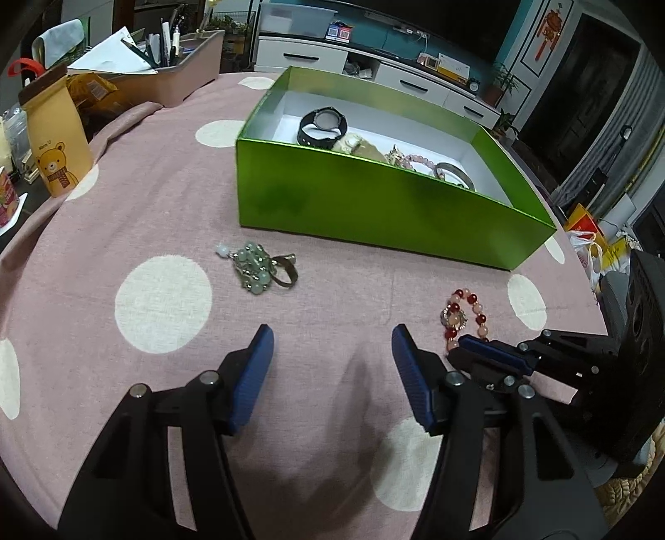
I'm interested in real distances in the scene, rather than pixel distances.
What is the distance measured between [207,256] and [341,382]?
119mm

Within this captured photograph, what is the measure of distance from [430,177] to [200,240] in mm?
160

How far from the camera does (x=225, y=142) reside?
0.774 ft

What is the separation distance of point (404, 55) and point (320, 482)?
7.698ft

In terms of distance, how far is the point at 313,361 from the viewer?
14.0 cm

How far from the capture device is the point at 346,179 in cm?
14.5

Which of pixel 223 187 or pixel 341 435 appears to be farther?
pixel 223 187

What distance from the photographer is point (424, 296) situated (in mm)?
185

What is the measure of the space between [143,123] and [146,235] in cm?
21.8

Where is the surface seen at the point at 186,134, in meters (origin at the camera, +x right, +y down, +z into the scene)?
(-0.170, -0.149, 0.233)

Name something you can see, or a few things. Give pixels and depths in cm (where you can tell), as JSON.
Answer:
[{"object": "green bead cluster ring", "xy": [260, 270]}, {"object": "black watch", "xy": [323, 127], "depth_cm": 27.9}, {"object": "green box", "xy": [387, 208], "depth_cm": 16.4}, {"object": "yellow bear-print pouch", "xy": [56, 141]}, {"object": "pink cloth", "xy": [333, 291], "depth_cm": 17.0}]

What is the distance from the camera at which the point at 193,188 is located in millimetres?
191

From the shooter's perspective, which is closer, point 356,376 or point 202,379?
point 202,379

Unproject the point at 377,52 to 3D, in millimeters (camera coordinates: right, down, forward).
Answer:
(307, -1454, 1299)

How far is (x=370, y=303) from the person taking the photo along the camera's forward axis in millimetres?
171

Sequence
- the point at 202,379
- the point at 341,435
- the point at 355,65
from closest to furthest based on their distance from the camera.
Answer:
the point at 202,379
the point at 341,435
the point at 355,65

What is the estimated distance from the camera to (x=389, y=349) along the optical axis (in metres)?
0.155

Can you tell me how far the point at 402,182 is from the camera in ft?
0.476
